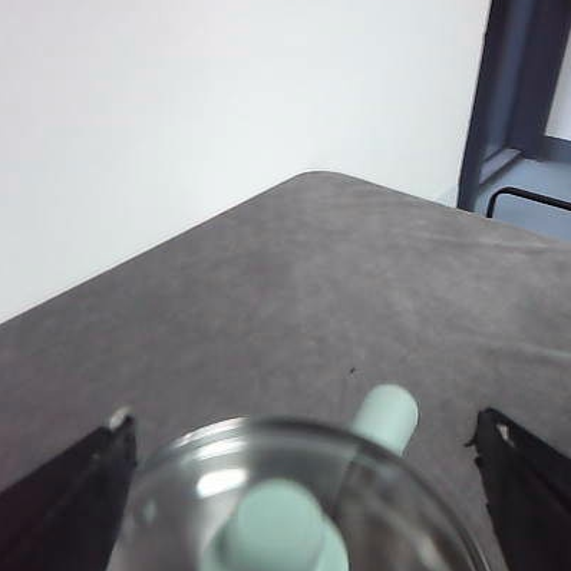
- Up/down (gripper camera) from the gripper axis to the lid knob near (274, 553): Down
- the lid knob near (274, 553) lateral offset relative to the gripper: Left by 1 centimetre
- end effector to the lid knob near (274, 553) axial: 5 centimetres
